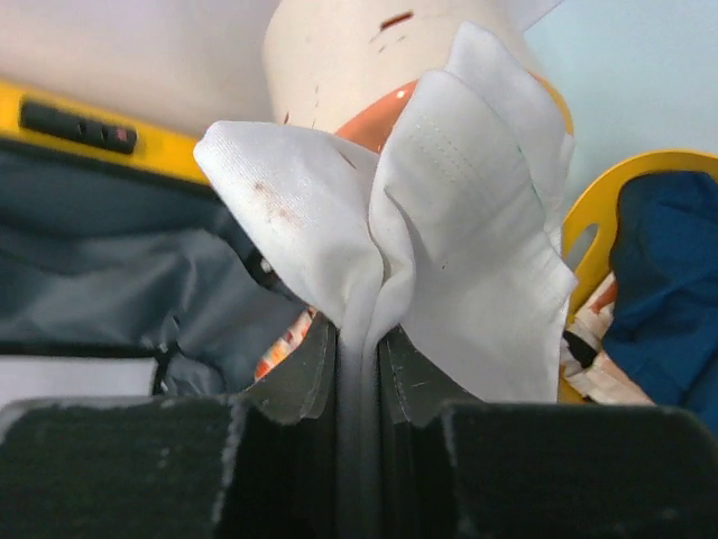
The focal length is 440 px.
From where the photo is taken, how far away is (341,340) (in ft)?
0.37

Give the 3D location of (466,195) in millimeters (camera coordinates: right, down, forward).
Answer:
(37, -25, 155)

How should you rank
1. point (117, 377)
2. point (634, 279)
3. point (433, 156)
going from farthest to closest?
point (117, 377) > point (634, 279) > point (433, 156)

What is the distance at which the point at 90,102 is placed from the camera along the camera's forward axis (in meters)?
0.42

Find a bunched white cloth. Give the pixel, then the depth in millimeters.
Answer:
(449,225), 154 millimeters

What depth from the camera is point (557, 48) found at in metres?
0.47

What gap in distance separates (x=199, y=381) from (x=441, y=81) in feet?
2.18

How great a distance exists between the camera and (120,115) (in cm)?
42.7

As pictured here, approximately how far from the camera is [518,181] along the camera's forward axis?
167 millimetres

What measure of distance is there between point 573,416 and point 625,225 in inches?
13.83

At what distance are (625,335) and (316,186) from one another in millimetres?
284

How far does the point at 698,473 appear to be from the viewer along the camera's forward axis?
3.1cm

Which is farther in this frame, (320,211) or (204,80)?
(204,80)

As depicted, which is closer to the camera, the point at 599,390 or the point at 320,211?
the point at 320,211

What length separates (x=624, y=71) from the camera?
42.3cm

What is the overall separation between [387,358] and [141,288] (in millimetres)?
610

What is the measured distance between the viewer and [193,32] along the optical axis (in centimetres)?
38.7

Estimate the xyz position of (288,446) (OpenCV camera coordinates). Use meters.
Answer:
(-0.008, 0.019, 0.046)
